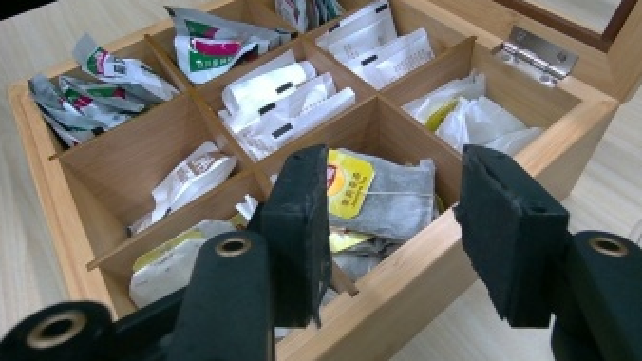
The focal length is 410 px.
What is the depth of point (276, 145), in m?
0.186
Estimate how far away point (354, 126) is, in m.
0.202
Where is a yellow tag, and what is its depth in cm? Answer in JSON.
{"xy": [348, 177], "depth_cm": 18.6}
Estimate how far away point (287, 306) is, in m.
0.075
